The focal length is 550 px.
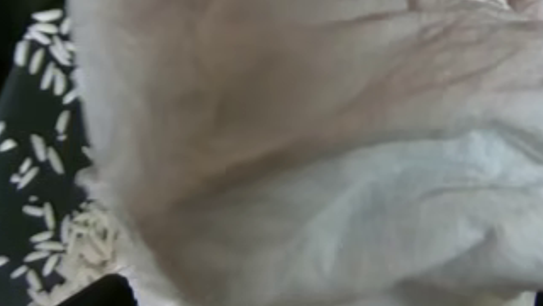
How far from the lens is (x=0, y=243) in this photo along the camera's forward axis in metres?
0.152

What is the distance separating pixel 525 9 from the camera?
12.0 cm

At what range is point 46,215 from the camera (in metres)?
0.148

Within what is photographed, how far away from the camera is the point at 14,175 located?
14.9 cm

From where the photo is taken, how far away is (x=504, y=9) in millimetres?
120
